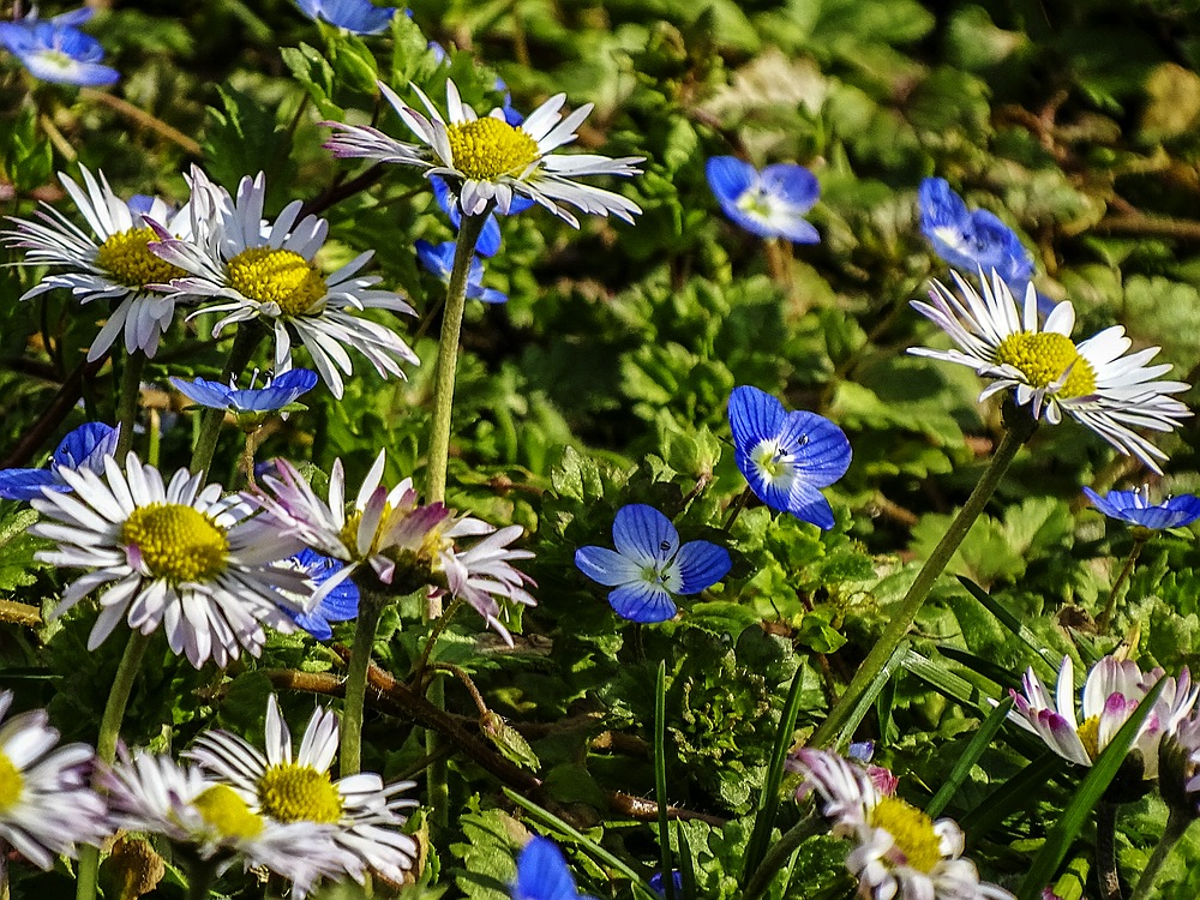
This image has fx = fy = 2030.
> I need to know: is the grass blade near (773, 781) over 30 cm from the camera? Answer yes or no.
no
> Tell me how far into the scene the flower stem near (927, 577) sits, measured from the camera.
about 14.5 cm
> How far is the daisy flower near (495, 155) from me, looking through this camera?
about 14.6 cm
> What's the range from the camera to the spot at (503, 154)?
about 14.6 cm
> Determine whether the blue speedwell flower near (651, 564) is located at a distance greater than 6.6 cm from the camera. Answer yes or no.
yes
> What distance is the spot at (651, 499) from the camera at?
about 15.4 cm
